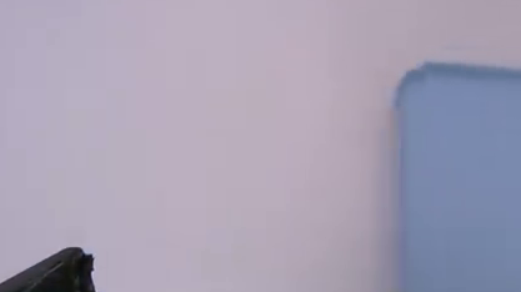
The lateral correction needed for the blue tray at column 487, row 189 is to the right.
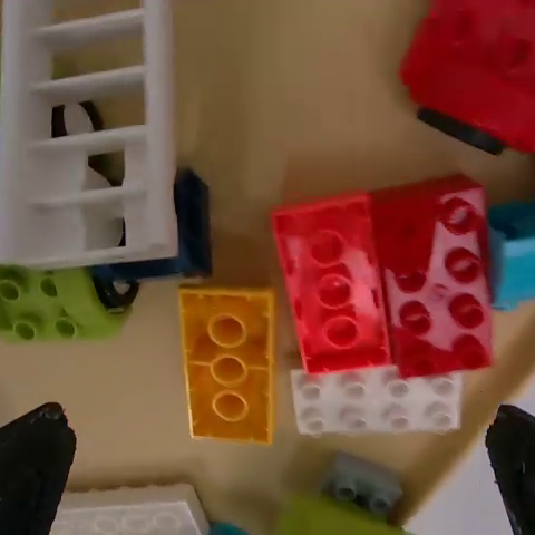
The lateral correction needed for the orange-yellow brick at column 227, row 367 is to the left.
